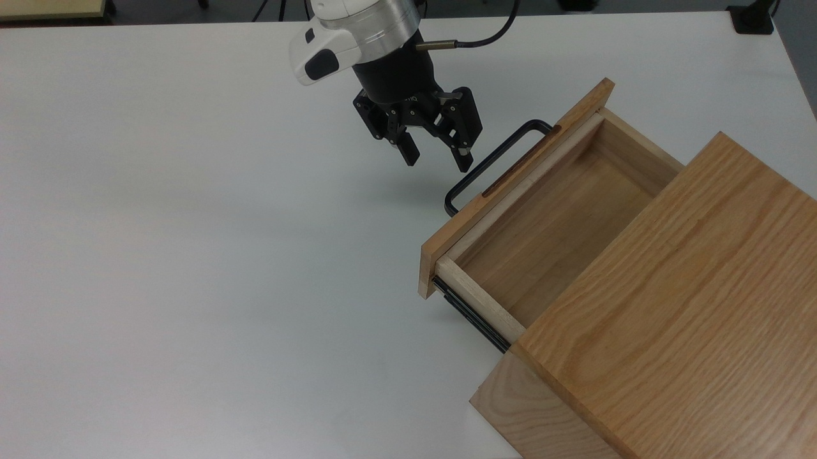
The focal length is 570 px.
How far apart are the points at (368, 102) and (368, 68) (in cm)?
9.9
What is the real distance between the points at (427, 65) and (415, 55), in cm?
2.3
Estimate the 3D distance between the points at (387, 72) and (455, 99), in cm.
7.3
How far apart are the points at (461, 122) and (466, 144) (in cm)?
3.0
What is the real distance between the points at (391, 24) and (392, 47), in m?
0.021
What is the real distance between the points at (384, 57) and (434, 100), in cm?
6.7
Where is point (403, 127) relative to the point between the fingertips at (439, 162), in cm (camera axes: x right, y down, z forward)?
-4.3, -3.9, -0.7
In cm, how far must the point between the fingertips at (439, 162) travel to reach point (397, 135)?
6.1
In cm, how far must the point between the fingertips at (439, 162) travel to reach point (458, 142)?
6.6
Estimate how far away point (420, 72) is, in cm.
55.2
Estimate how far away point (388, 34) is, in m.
0.506
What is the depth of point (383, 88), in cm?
55.2
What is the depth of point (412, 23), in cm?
51.9
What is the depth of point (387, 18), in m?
0.497
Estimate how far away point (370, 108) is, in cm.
63.4
